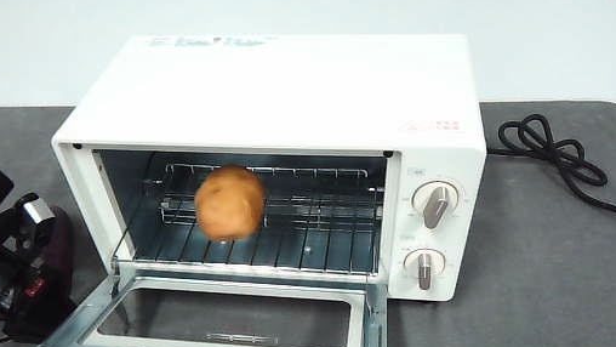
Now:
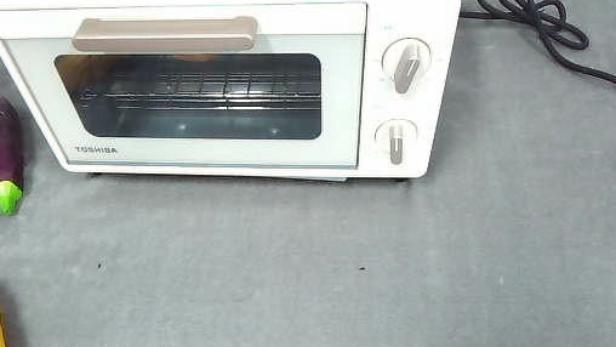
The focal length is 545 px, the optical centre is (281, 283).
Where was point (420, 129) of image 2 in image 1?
[447, 259]
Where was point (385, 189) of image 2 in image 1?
[412, 310]
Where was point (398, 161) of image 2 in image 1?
[426, 287]
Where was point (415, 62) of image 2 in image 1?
[443, 203]
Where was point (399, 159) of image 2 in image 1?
[427, 285]
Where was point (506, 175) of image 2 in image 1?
[530, 302]
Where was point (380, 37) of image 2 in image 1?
[411, 179]
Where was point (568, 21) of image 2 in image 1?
[586, 159]
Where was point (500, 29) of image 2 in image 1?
[522, 164]
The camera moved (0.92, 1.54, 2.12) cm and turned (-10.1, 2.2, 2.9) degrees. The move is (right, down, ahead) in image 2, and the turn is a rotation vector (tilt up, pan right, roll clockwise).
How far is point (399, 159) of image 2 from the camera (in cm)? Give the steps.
In image 1: (427, 285)
Lens distortion: small
Without the rotation = (427, 285) rotated by (10.1, -2.2, -2.9) degrees = (404, 181)
Shift in y = 181 - 159 = 22 px
Pixels from centre = 181 - 283 = -102 px
Depth = (focal length * move down - pixels from centre * move ahead) / shift = (545 * 1.54 - (-102) * 2.12) / 22 = (839.3 - (-216.24)) / 22 = 1055.54 / 22 = 48.0 cm
